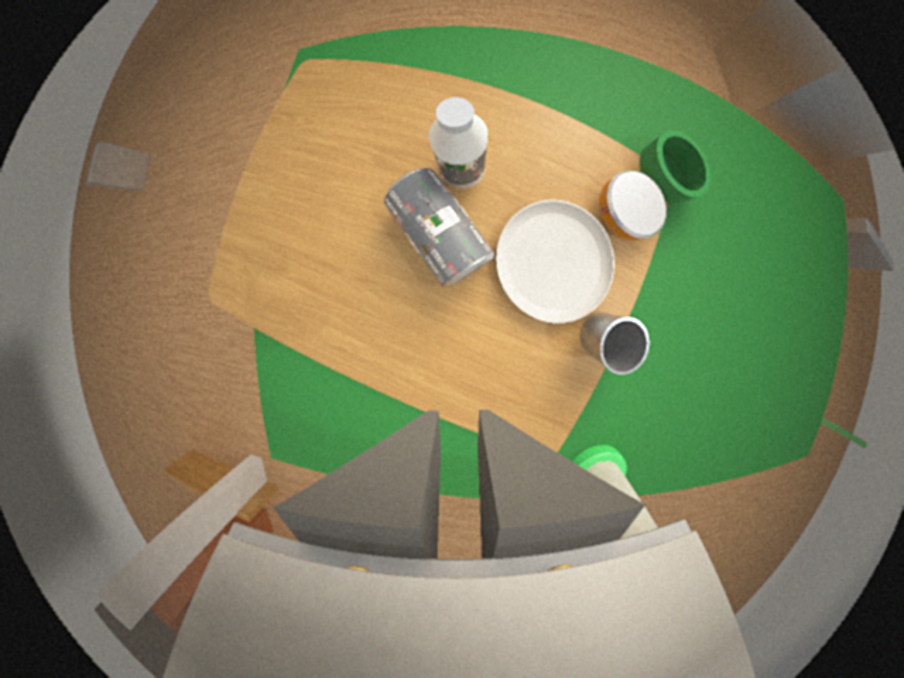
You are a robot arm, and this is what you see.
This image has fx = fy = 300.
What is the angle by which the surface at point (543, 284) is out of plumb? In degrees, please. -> about 90°
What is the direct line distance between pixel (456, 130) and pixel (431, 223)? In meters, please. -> about 0.096 m
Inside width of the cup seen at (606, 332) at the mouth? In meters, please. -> about 0.056 m
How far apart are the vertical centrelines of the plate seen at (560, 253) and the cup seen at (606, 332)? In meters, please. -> about 0.108 m
